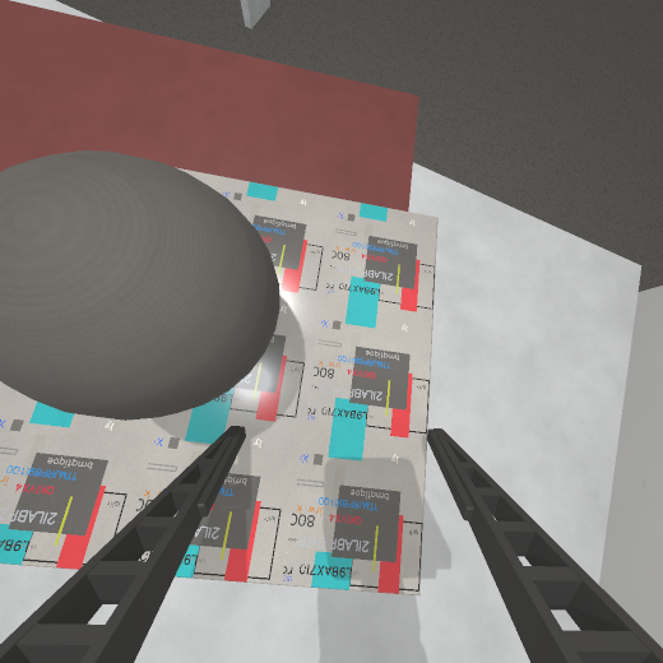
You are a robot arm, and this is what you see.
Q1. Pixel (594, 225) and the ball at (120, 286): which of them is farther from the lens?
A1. pixel (594, 225)

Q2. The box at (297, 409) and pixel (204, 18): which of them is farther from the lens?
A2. pixel (204, 18)

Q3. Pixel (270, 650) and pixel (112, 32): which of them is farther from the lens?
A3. pixel (112, 32)

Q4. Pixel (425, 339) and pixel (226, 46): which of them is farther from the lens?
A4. pixel (226, 46)

